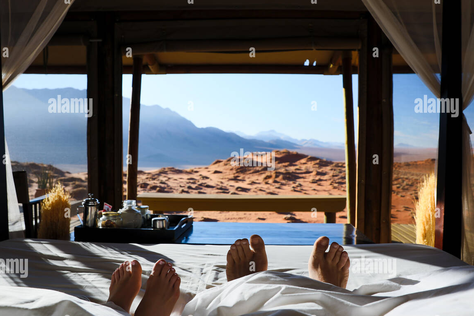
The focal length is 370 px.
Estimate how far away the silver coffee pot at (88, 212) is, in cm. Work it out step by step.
Edge pixels: (89, 193), (86, 226)
Real size ≈ 20.3 cm
Apparent size = sqrt((89 - 86)^2 + (226 - 193)^2) = 33 px
Distance = focal length * real size / apparent size = 370 * 20.3 / 33 = 227.6 cm
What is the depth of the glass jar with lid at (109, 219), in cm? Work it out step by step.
Edge pixels: (98, 219), (121, 219)
Real size ≈ 13.8 cm
Apparent size = 121 - 98 = 23 px
Distance = focal length * real size / apparent size = 370 * 13.8 / 23 = 222.0 cm
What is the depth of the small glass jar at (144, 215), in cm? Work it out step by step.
Edge pixels: (141, 205), (147, 225)
Real size ≈ 13.8 cm
Apparent size = sqrt((147 - 141)^2 + (225 - 205)^2) = 21 px
Distance = focal length * real size / apparent size = 370 * 13.8 / 21 = 243.1 cm
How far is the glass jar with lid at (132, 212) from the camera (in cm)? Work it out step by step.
Edge pixels: (130, 199), (130, 228)
Real size ≈ 17.1 cm
Apparent size = 228 - 199 = 29 px
Distance = focal length * real size / apparent size = 370 * 17.1 / 29 = 218.2 cm
